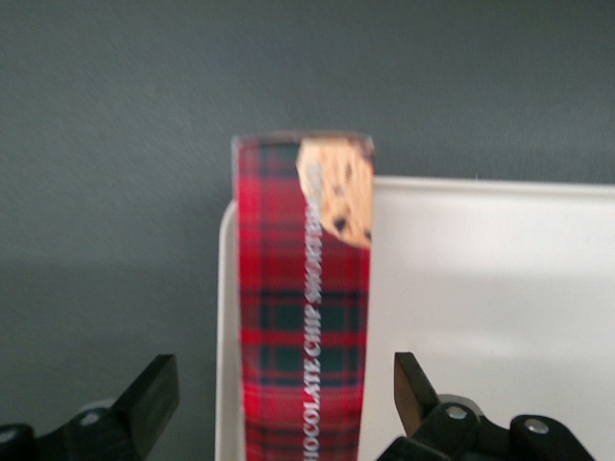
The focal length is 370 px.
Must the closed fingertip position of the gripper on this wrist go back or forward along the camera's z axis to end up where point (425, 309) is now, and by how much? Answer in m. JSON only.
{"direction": "forward", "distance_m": 0.040}

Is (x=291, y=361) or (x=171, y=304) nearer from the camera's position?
(x=291, y=361)

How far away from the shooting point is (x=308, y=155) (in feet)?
0.365

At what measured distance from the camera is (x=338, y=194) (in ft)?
0.370

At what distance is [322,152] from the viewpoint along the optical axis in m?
0.111

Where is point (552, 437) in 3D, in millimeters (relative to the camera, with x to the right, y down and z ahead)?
(58, 49, 89)

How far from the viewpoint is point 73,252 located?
207mm

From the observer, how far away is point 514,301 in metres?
0.203

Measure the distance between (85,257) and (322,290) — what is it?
6.26 inches

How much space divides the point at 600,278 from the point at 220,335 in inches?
8.15

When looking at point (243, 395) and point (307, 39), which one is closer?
point (243, 395)

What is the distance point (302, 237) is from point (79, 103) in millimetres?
170

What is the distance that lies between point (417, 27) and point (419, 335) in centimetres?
16.7

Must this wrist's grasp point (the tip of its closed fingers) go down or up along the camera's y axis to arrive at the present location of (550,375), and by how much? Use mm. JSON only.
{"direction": "down", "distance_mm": 25}

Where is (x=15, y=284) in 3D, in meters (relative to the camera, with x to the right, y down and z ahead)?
(-0.166, 0.028, 0.208)

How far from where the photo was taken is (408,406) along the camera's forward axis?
4.82 inches

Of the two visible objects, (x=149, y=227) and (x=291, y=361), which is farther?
(x=149, y=227)

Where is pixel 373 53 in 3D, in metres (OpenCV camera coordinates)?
(0.034, -0.098, 0.199)

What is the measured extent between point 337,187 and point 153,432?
0.339ft

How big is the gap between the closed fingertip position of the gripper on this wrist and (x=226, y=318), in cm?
4.5

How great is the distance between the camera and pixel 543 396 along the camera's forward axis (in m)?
0.205

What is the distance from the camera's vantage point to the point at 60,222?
0.677ft

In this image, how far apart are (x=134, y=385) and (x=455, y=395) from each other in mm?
166

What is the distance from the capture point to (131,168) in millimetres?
204

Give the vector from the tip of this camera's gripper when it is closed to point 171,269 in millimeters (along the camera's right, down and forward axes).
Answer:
(-65, -34, 43)
